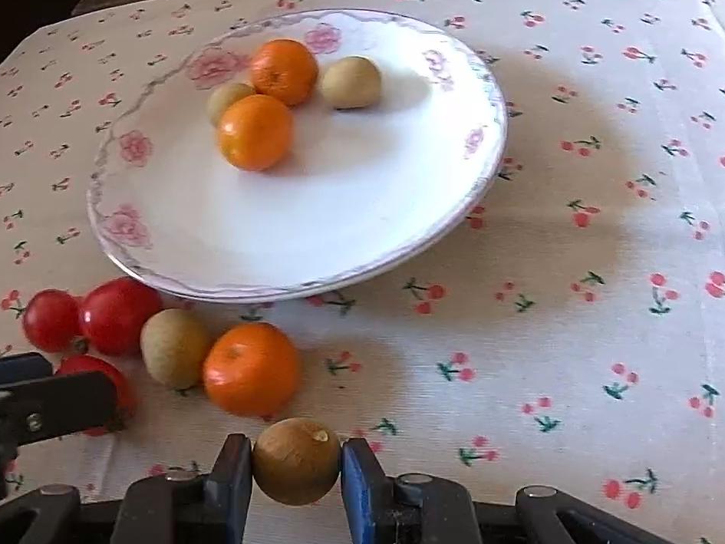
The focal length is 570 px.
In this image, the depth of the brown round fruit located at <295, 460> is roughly 13.1cm.
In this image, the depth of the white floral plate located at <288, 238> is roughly 23.6cm.
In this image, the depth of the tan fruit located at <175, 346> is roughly 20.3cm.
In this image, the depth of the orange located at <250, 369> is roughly 19.2cm.
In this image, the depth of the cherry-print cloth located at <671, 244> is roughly 19.4cm.
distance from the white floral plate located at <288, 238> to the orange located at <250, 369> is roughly 6.8cm
